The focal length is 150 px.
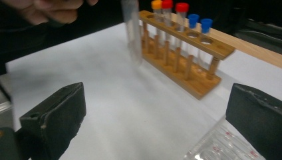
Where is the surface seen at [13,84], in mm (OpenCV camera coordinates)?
(-289, 12, 324)

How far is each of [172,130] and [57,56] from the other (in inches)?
13.87

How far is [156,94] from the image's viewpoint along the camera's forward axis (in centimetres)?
28.5

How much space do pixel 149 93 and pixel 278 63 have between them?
343 mm

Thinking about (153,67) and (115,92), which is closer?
(115,92)

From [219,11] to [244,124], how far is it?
1556 millimetres

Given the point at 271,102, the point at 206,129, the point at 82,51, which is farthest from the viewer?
the point at 82,51

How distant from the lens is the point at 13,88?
31.5 centimetres

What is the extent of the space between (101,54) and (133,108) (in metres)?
0.199

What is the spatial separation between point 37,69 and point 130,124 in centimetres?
29.0

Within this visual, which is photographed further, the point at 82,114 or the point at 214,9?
the point at 214,9

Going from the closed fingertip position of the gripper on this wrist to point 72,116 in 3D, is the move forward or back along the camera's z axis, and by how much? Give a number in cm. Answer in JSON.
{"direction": "back", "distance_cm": 3.9}

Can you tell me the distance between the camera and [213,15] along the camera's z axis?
1.372 m

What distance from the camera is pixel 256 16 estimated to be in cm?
176.0

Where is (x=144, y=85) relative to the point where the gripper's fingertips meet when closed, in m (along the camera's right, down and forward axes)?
(-0.001, 0.006, 0.191)

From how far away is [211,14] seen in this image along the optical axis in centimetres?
137.5

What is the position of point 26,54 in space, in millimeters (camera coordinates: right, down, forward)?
(-329, -72, 415)

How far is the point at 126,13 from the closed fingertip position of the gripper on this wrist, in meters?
0.088

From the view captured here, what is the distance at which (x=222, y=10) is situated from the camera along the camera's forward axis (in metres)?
1.313

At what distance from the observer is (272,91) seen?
276 mm

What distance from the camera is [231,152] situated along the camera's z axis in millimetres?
140

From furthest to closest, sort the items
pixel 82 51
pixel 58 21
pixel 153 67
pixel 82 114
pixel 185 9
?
pixel 82 51 → pixel 153 67 → pixel 185 9 → pixel 58 21 → pixel 82 114

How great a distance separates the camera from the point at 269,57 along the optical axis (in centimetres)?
37.8

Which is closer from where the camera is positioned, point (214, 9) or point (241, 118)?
point (241, 118)

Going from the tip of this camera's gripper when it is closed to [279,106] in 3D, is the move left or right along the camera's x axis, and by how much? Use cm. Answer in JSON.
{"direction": "right", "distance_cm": 4.9}

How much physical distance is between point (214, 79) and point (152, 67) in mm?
135

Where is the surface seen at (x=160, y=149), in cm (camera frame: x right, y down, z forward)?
(2.8, 10.2, 21.1)
